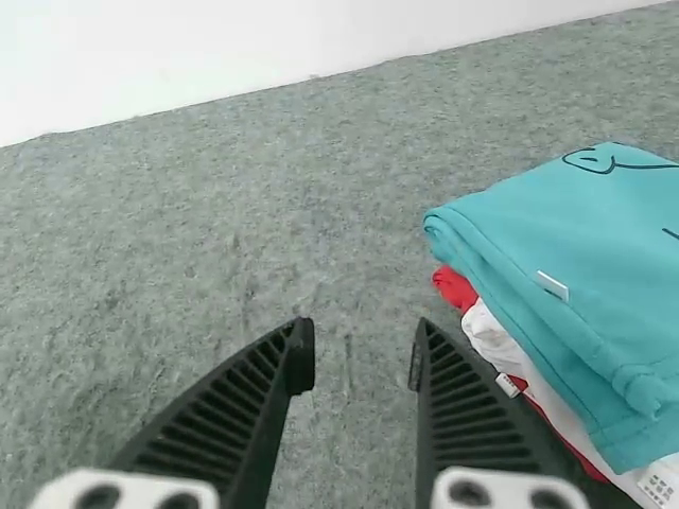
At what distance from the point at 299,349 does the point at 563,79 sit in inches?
16.11

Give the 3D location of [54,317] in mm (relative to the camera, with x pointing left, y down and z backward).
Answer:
(234, 57, -405)

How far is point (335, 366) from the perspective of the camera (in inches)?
12.05

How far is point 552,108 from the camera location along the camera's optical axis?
0.403 metres

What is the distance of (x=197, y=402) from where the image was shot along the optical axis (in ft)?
0.317

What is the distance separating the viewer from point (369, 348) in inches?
12.07

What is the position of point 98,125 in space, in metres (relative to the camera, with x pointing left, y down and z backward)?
(0.288, -0.151, -0.588)

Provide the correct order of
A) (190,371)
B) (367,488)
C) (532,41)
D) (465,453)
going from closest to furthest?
(465,453), (367,488), (190,371), (532,41)

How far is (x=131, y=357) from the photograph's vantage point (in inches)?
14.01

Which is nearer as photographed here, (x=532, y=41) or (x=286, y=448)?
(x=286, y=448)

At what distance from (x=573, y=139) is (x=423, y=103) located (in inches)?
5.38

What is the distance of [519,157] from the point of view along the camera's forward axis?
1.234ft

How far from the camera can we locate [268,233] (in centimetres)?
39.5

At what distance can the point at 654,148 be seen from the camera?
0.350 metres

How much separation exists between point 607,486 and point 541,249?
113 millimetres

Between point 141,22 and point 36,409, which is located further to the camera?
point 141,22

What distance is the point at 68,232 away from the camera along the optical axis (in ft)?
1.535

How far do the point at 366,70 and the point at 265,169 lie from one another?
0.163m

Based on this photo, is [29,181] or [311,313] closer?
[311,313]

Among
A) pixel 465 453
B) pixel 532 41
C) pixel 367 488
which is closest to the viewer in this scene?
pixel 465 453

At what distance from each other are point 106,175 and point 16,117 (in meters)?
0.179

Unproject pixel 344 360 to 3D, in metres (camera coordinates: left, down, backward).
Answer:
(-0.006, 0.070, -0.307)

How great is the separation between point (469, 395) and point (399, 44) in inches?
19.56
